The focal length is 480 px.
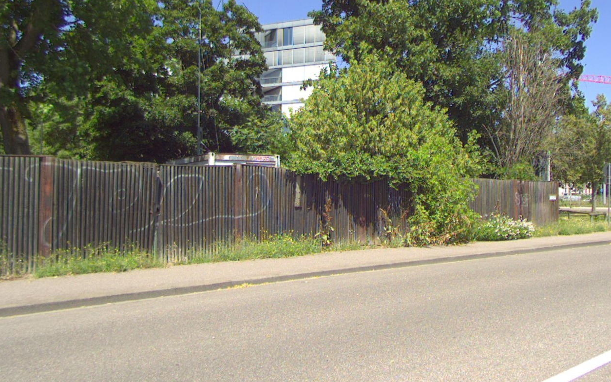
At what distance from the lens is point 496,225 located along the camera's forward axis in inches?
634

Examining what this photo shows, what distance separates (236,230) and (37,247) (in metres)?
4.05

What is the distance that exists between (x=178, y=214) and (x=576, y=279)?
7.66m

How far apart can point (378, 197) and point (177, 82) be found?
58.7ft

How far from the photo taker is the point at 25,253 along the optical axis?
8.46 metres

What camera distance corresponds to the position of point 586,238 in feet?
53.5

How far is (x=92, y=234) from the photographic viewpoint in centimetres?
913

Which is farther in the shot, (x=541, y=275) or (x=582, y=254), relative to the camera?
(x=582, y=254)

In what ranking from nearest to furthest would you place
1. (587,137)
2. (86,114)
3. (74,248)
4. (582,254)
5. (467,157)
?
(74,248)
(582,254)
(467,157)
(86,114)
(587,137)

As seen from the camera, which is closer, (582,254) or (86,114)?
(582,254)

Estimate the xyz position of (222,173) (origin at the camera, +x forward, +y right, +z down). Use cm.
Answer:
(1078, -187, -37)

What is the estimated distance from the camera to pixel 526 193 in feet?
62.3

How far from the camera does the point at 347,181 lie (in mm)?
13169

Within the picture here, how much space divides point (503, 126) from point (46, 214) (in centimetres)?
2039

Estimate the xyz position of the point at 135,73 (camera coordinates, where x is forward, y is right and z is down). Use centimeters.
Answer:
(2728, -973, -649)

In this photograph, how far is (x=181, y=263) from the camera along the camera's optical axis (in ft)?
30.9

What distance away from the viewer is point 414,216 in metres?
14.4

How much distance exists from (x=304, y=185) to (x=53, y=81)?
8.52 metres

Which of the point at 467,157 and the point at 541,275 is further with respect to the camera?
the point at 467,157

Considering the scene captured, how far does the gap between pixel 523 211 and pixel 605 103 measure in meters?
23.9

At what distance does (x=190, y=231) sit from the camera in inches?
405

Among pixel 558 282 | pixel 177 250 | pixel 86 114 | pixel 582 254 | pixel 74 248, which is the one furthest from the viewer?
pixel 86 114

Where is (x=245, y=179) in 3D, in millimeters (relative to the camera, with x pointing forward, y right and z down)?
(11210, -1396, -257)
